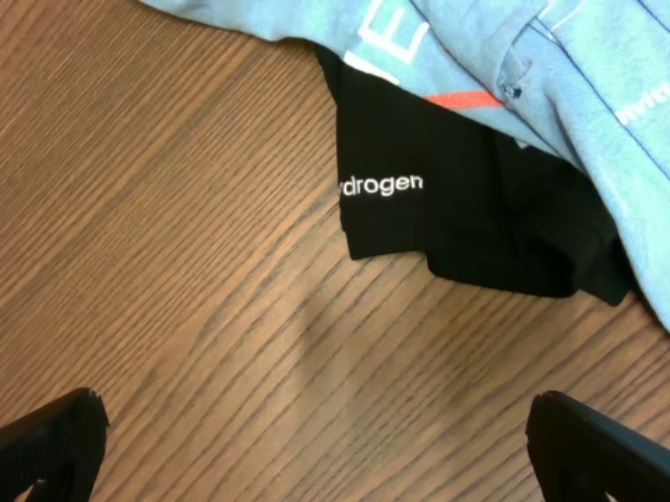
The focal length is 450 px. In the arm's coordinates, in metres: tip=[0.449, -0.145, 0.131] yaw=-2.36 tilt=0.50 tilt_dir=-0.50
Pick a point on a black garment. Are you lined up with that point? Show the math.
Black garment: at (504, 216)
Going straight down, the gripper lands at: (358, 330)
Gap right in the image ≈ 0.068 m
Gap up in the image ≈ 0.056 m
Image right, in the arm's axes = (cos(yaw), sin(yaw)) = (cos(-2.36), sin(-2.36)) = (-0.710, -0.704)
Image up, in the arm's axes = (-sin(yaw), cos(yaw)) = (0.704, -0.710)
Move = gap right × image right + gap up × image up = 0.068 × (-0.710, -0.704) + 0.056 × (0.704, -0.710) = (-0.009, -0.088) m
Goal = tip + move = (0.449, -0.145) + (-0.009, -0.088) = (0.440, -0.233) m
Distance to move = √((-0.009)² + (-0.088)²) = 0.088 m
Lined up (within 0.02 m)? 0.088 ≥ 0.02, so no
